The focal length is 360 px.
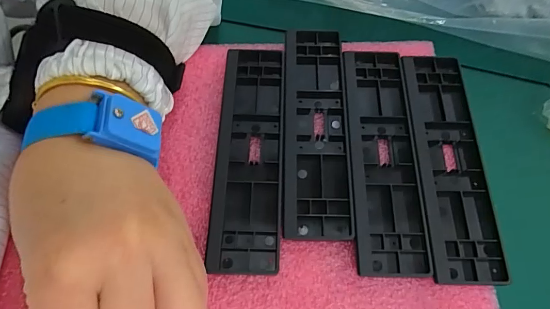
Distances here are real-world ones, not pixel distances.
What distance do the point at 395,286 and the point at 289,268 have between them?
6.2cm

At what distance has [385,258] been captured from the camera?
222mm

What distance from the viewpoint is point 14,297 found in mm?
204

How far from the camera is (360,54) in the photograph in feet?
0.896

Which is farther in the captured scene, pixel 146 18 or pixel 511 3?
pixel 511 3

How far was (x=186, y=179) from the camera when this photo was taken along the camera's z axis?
0.236 meters

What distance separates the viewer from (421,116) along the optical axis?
248mm

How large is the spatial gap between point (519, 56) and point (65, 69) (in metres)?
0.337

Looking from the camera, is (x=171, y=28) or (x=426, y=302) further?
(x=171, y=28)

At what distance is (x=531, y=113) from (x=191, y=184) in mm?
262

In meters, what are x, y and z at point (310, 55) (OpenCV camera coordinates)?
(0.027, -0.074, 0.272)

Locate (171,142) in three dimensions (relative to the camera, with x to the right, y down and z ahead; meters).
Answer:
(-0.070, -0.008, 0.248)

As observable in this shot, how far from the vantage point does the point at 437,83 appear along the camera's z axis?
261mm

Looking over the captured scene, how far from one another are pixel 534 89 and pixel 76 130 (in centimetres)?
32.8

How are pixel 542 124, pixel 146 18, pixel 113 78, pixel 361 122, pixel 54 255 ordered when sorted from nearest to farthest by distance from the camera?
pixel 54 255
pixel 113 78
pixel 146 18
pixel 361 122
pixel 542 124

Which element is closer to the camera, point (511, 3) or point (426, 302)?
point (426, 302)

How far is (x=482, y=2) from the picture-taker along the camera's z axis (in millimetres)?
303

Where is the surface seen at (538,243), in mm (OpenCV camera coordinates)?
(178, 60, 243)

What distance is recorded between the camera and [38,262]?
5.17 inches

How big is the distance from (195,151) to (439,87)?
17.8cm

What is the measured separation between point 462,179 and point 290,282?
12.8 cm

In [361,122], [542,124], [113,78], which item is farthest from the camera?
[542,124]

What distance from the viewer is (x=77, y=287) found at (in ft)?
0.431
